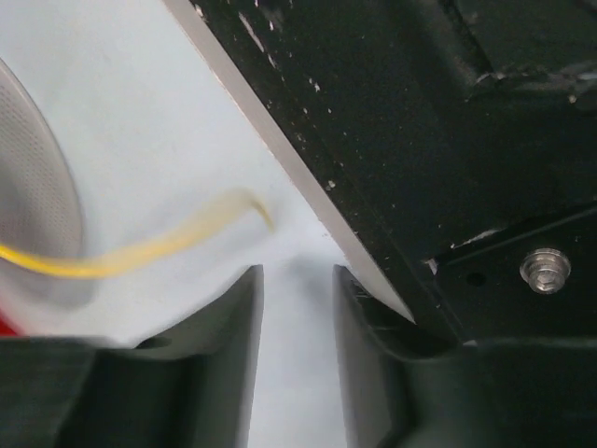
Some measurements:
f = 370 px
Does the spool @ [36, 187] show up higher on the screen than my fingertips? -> Yes.
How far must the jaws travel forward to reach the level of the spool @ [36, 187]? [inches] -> 3.5 in.
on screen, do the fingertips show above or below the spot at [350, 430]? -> Above.
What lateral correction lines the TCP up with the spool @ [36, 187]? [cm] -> 17.1 cm to the left.
